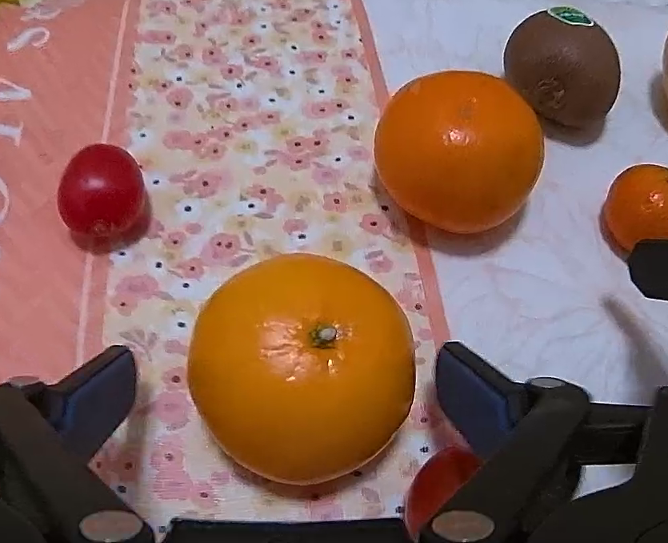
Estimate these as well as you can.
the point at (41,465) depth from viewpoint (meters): 0.074
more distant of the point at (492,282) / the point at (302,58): point at (302,58)
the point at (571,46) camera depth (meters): 0.218
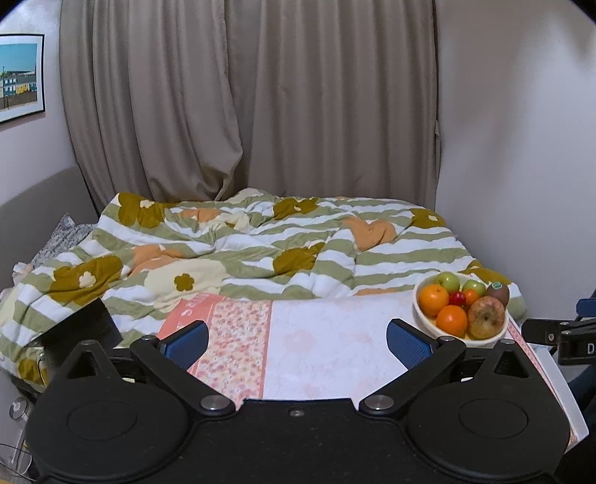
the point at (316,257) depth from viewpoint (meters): 0.941
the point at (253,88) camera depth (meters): 1.240
